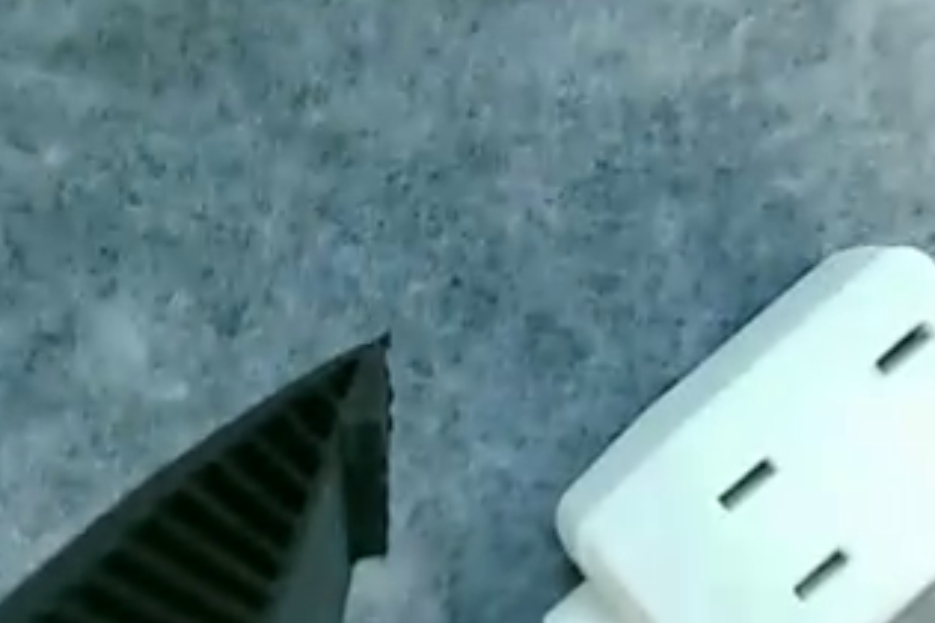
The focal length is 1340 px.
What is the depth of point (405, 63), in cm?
18.2
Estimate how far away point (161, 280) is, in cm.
18.8
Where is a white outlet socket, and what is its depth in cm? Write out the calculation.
Position in the image: (814, 488)
Endpoints: (681, 380), (887, 621)
Span in the image = sqrt((887 - 681)**2 + (621 - 380)**2) = 317 px
Real span ~ 3.4 cm
Depth = focal length * real span / span in the image = 1340 * 3.4 / 317 = 14.4 cm
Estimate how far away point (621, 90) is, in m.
0.172
